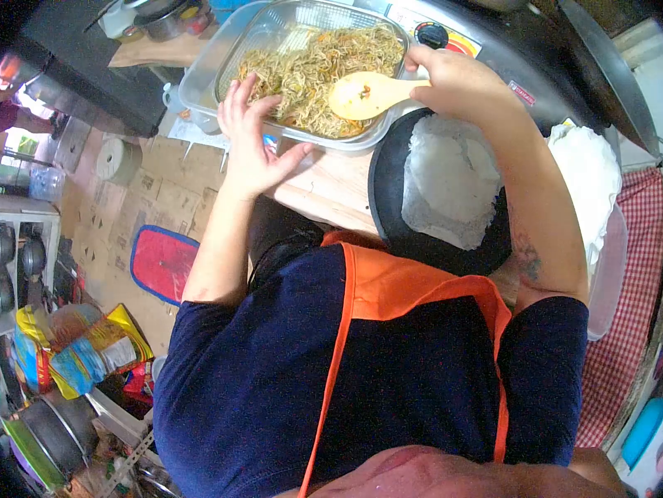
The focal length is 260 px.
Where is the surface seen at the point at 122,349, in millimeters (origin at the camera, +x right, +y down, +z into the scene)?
(-903, 421, 755)

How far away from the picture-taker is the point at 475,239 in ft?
1.26

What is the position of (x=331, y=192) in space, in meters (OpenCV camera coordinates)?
(0.000, -0.087, 0.388)

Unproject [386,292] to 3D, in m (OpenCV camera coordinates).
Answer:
(0.056, 0.044, 0.255)

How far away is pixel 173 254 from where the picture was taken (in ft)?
3.22

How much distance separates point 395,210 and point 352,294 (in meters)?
0.18

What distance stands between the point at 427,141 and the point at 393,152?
0.211ft

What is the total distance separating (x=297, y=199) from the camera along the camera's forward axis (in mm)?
388

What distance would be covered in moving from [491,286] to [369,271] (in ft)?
0.44

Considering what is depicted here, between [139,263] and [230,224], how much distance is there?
1004 mm

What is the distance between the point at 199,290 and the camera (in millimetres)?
311

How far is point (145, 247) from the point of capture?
96.6 cm

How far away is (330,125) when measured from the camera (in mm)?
329

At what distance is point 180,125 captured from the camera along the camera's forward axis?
0.95 m

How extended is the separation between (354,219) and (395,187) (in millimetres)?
81

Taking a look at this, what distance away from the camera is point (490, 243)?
38.2 centimetres

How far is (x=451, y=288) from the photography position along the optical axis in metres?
0.23
